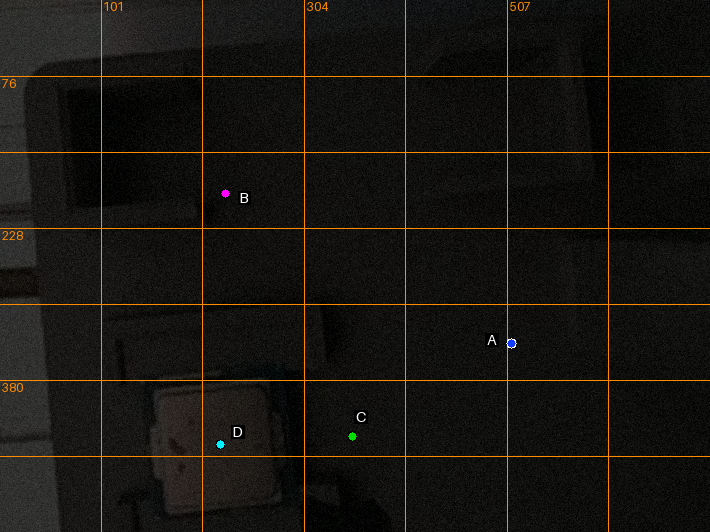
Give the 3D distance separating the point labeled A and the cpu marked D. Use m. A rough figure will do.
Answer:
0.08m.
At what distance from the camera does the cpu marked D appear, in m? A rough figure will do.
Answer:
0.25m.
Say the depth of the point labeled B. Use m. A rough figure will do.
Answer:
0.25m.
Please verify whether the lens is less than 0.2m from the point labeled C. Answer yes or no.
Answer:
No.
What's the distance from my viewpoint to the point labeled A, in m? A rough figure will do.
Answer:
0.26m.
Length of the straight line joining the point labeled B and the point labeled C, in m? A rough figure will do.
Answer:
0.07m.
